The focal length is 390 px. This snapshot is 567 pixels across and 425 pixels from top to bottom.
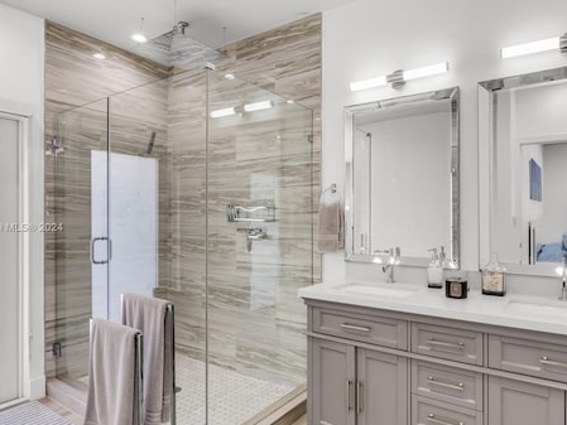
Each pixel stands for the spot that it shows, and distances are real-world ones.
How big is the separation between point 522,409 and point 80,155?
3116 millimetres

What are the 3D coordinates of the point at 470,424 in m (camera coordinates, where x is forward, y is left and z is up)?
(1.64, -0.82, -0.92)

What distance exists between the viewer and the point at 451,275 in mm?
2228

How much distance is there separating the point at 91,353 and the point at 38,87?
205 centimetres

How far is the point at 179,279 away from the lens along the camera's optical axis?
7.70 ft

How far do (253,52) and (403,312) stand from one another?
2.42m

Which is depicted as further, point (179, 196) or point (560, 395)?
point (179, 196)

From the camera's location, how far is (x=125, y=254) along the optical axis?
264 centimetres

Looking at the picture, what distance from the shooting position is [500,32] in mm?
2109

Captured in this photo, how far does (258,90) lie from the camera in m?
2.71

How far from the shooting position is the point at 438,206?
2289mm

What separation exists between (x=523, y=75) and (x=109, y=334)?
2450 millimetres

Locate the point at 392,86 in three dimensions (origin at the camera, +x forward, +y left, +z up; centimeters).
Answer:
(248, -69, 79)

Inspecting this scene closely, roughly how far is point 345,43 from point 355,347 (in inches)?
78.2

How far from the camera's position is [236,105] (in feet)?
8.38

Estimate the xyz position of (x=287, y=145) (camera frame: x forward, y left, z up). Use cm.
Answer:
(281, -3, 47)

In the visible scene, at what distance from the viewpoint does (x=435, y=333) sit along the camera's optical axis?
1.75 m

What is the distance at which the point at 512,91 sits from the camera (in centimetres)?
205

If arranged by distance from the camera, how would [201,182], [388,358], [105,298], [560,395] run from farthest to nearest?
[105,298]
[201,182]
[388,358]
[560,395]

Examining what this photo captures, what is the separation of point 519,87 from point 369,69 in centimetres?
93

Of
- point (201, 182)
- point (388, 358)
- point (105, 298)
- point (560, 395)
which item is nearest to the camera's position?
point (560, 395)

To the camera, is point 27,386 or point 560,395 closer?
point 560,395

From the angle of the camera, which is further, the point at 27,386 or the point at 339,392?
the point at 27,386
